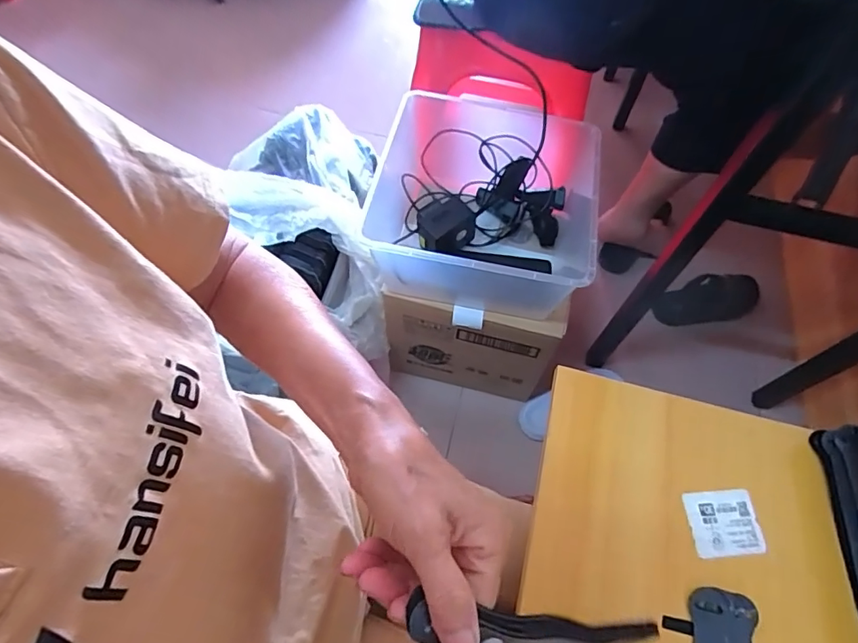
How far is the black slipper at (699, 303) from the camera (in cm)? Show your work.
Edges: (652, 305), (759, 293)
Real size parallel to the image plane ≈ 24.0 cm
Size in pixels = √((759 - 652)² + (305 - 293)²) = 108 px
Focal length ≈ 490 px
Distance = focal length × real size / size in pixels = 490 × 24.0 / 108 = 108.9 cm
